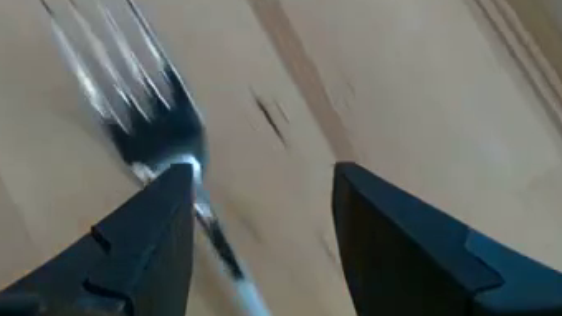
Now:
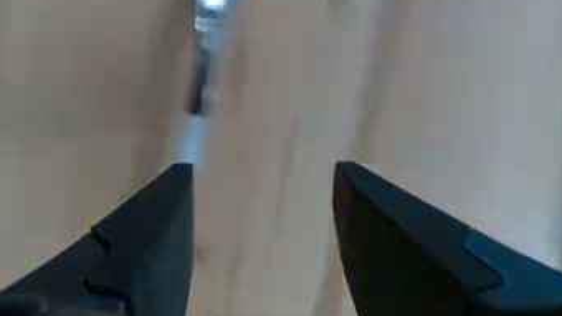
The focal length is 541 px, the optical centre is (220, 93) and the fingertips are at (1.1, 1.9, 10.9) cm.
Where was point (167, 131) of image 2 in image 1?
[229, 305]
